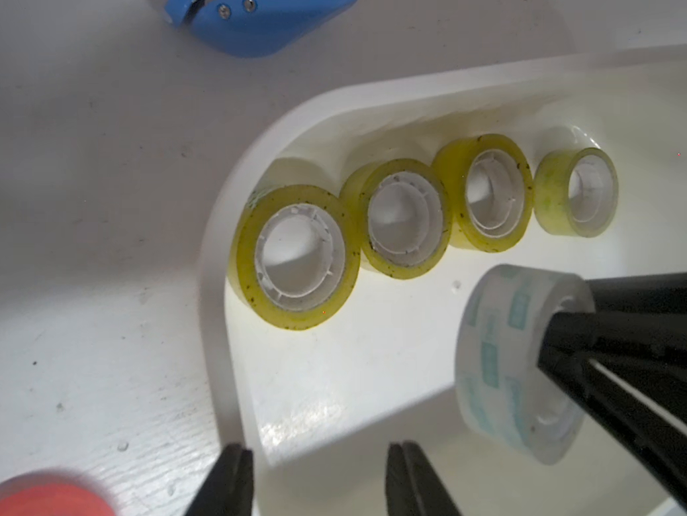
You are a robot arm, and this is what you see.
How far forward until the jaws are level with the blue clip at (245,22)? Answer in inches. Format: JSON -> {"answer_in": 3.7}
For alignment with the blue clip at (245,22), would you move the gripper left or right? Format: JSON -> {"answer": "left"}
